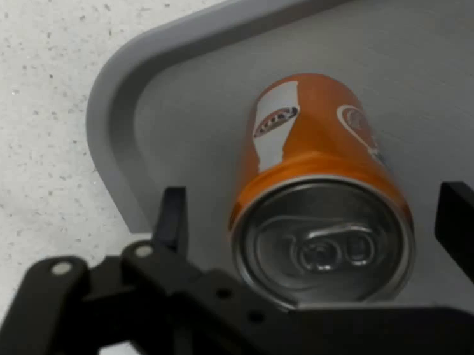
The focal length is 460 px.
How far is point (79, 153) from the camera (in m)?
0.26
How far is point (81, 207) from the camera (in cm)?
27.0
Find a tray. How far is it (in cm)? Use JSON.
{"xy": [473, 48], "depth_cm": 20.7}
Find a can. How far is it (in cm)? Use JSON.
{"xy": [320, 221], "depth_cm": 13.4}
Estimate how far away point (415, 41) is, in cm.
20.8
